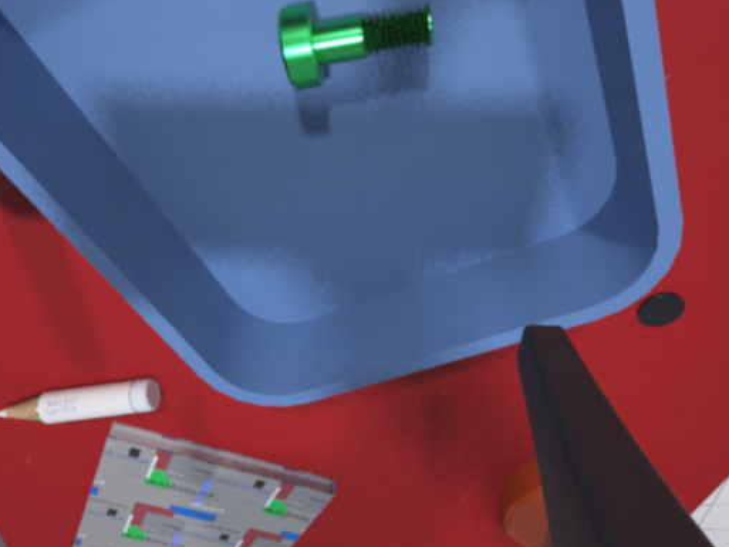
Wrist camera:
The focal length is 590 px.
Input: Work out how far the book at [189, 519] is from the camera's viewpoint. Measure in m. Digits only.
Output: 0.358
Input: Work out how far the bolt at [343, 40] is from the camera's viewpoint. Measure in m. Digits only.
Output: 0.167
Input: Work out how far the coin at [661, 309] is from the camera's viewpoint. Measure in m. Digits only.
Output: 0.255
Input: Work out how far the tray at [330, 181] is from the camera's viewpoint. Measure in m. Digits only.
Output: 0.215
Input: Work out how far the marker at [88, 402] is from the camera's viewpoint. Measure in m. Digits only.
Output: 0.281
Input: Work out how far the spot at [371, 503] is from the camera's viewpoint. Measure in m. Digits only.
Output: 0.363
